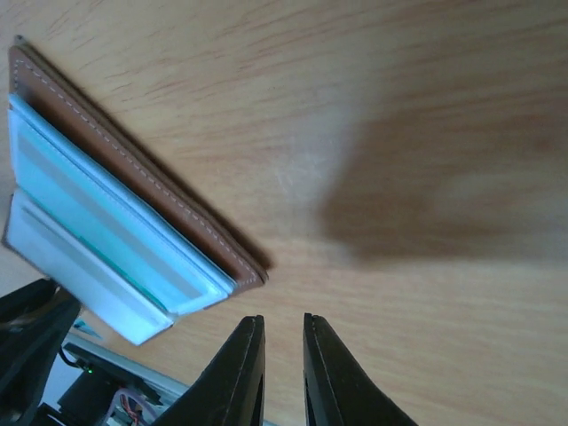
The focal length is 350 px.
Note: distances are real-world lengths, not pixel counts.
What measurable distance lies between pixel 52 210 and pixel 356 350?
0.469 ft

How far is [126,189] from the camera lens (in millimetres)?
120

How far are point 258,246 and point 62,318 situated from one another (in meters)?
0.154

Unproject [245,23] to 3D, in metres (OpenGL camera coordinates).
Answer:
(-0.007, 0.035, -0.066)

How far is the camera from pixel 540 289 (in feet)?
0.246

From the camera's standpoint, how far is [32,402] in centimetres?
20.0

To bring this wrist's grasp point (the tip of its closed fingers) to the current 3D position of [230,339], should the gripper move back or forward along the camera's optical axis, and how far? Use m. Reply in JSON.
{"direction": "back", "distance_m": 0.018}

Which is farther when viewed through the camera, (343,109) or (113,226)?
(113,226)

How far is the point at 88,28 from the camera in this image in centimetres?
8.5

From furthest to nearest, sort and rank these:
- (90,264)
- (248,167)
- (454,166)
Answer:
1. (90,264)
2. (248,167)
3. (454,166)

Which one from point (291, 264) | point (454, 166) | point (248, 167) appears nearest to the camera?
point (454, 166)

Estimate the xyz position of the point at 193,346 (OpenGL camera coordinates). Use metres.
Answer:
(-0.060, -0.092, -0.236)

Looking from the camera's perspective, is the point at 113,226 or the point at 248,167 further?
the point at 113,226

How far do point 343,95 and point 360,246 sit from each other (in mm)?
42

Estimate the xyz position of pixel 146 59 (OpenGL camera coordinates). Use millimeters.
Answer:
(-32, 36, -83)

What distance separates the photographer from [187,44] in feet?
0.246

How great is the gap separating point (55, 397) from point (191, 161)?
22.10 inches

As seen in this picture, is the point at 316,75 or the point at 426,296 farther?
the point at 426,296

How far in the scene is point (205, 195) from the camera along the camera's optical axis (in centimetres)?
11.0

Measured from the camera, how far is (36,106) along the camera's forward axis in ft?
0.381

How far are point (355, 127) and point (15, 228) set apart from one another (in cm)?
19.5

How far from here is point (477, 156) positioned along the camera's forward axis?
62 millimetres

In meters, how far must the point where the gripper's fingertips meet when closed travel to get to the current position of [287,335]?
0.060

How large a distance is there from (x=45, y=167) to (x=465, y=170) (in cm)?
14.2

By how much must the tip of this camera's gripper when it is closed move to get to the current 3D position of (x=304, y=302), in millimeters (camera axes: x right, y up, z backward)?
(8, 1, -30)

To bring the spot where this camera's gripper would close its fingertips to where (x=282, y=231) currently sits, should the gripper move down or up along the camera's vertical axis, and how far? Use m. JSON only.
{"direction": "up", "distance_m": 0.028}

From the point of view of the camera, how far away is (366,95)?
0.064 metres
